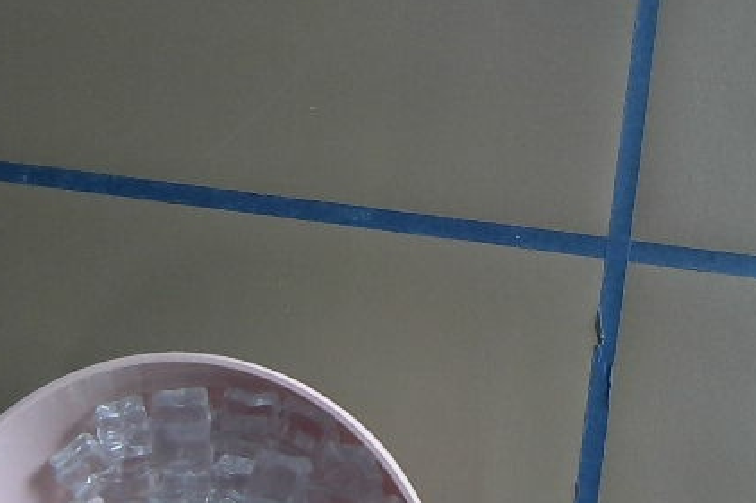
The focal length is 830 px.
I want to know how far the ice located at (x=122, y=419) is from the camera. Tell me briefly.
335 mm, roughly.

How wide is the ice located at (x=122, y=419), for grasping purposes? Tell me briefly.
21 mm

